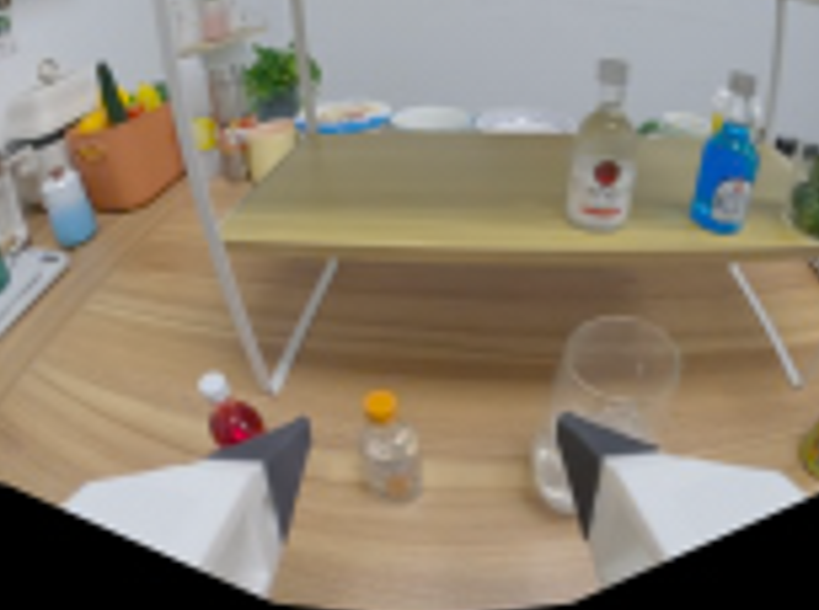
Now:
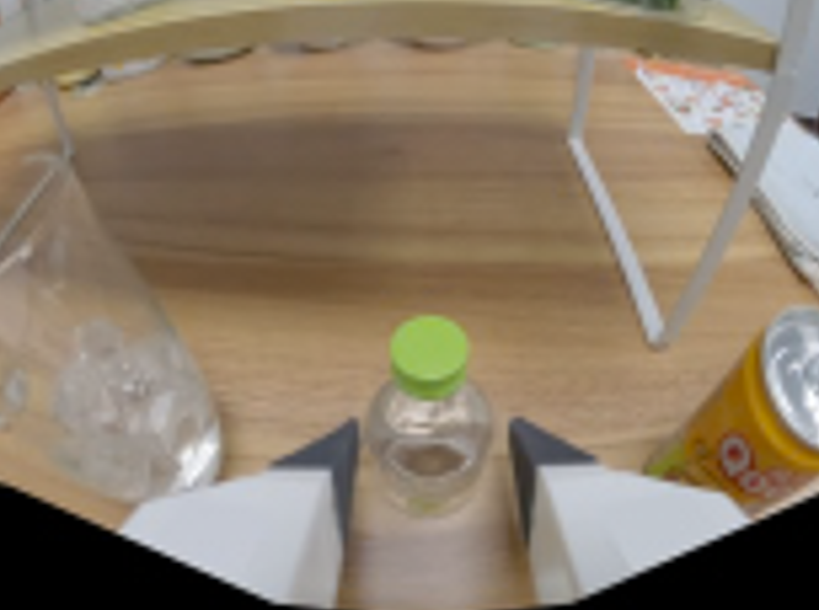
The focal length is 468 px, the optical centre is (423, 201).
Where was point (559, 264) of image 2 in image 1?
[745, 349]
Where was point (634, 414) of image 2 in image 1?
[792, 422]
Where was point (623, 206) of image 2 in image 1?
[769, 310]
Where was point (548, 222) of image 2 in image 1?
[733, 324]
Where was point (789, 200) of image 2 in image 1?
out of view
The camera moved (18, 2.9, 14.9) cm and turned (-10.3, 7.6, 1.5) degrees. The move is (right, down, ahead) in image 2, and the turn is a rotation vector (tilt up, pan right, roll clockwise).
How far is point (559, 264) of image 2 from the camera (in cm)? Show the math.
In image 1: (745, 349)
Lens distortion: too large to triangulate
Estimated depth ≈ 25.6 cm
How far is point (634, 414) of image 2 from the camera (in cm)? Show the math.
In image 1: (792, 422)
Lens distortion: too large to triangulate
Estimated depth ≈ 18.0 cm
